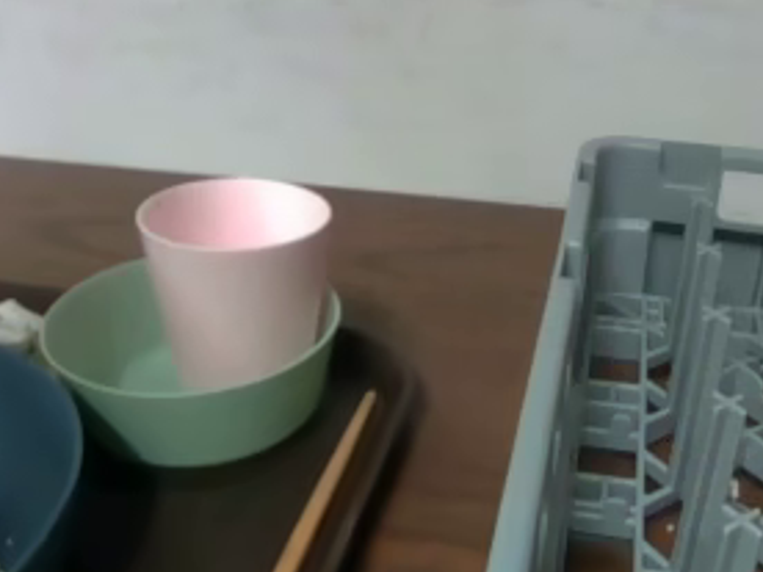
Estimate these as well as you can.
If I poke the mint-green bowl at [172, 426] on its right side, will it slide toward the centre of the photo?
no
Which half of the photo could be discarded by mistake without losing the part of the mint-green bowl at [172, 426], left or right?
right
